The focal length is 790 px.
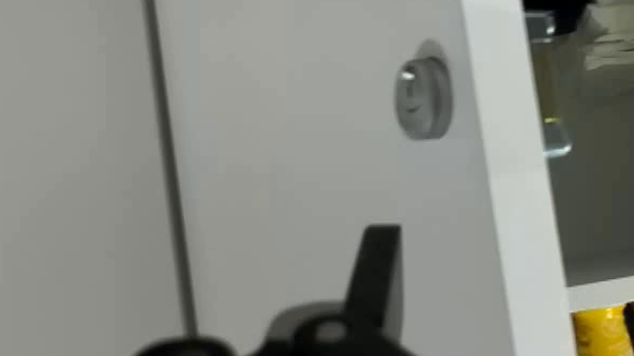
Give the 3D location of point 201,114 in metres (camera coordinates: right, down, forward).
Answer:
(-0.064, -0.037, 0.475)

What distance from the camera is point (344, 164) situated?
0.918ft

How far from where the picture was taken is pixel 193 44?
0.474 metres

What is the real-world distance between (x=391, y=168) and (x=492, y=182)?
0.187 feet

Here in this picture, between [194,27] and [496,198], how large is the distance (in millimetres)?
314

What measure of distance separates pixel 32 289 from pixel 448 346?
39.9 centimetres

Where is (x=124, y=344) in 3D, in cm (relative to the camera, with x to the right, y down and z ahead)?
(-12.2, 10.9, 54.8)

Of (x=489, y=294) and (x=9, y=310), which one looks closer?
(x=489, y=294)

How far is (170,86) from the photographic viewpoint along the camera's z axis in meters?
0.552

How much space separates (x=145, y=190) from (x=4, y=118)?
0.337 ft

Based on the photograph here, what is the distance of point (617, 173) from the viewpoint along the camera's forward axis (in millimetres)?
711

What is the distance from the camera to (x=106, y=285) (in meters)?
0.551

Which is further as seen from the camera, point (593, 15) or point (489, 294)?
point (593, 15)

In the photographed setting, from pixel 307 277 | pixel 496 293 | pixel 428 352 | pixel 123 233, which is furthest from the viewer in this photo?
pixel 123 233

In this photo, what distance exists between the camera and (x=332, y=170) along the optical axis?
0.956 ft

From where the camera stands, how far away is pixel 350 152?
10.73 inches

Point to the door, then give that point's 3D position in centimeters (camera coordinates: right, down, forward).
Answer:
(275, 134), at (-1.7, -1.9, 34.9)

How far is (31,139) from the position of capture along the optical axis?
1.849 feet
